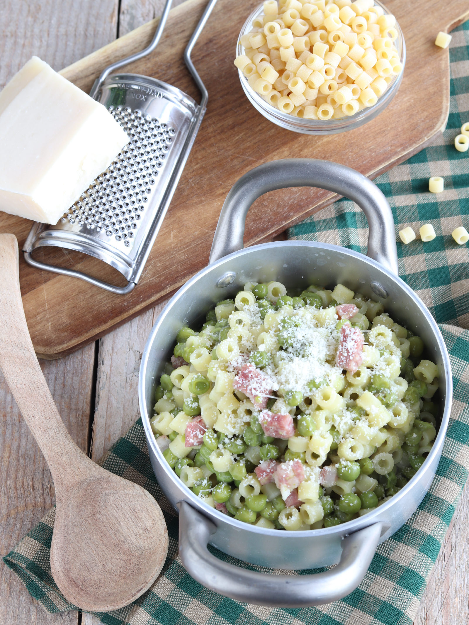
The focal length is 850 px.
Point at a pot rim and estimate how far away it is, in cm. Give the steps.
Location: (276, 532)
Opposite edges: (141, 369), (448, 422)
Span in pixels = √((448 − 141)² + (422 − 369)²) = 312 px
Physical span ≈ 14.0 cm
Depth = focal length × physical span / span in pixels = 850 × 14.0 / 312 = 38.1 cm
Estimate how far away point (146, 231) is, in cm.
50.2
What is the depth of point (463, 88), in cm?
54.1
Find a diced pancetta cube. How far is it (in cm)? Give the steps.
Location: (350, 349)
Opposite edges: (349, 370), (351, 325)
Span in pixels = √((351 − 349)² + (370 − 325)²) = 45 px
Physical span ≈ 2.1 cm
Depth = focal length × physical span / span in pixels = 850 × 2.1 / 45 = 39.7 cm
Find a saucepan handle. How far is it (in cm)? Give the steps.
Location: (265, 582)
Opposite edges: (181, 557), (363, 576)
Span in pixels = √((363 − 181)² + (576 − 557)²) = 183 px
Physical span ≈ 7.5 cm
Depth = focal length × physical span / span in pixels = 850 × 7.5 / 183 = 34.8 cm
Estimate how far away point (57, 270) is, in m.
0.503
